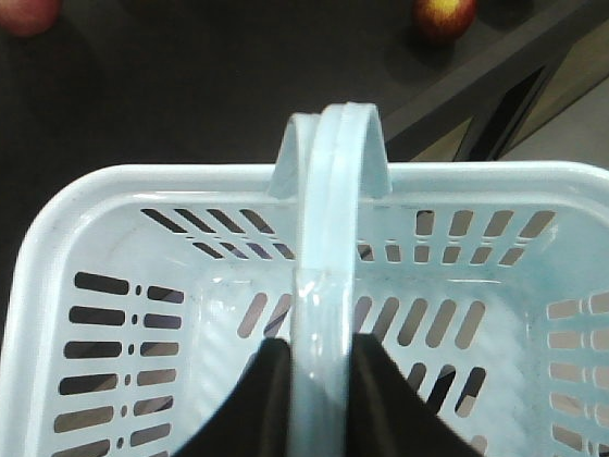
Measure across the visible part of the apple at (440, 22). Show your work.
True size: about 6.6 cm
Opposite edges: (413, 22), (471, 22)
Size in pixels = 471 - 413 = 58 px
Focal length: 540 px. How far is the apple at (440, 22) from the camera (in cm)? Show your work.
Distance from the camera = focal length * true size / size in pixels = 540 * 6.6 / 58 = 61.4 cm
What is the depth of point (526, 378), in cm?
31.7
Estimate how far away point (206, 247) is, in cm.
32.2
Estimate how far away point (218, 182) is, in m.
0.233
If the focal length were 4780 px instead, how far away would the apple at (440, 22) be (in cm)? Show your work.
Distance from the camera = focal length * true size / size in pixels = 4780 * 6.6 / 58 = 543.9 cm
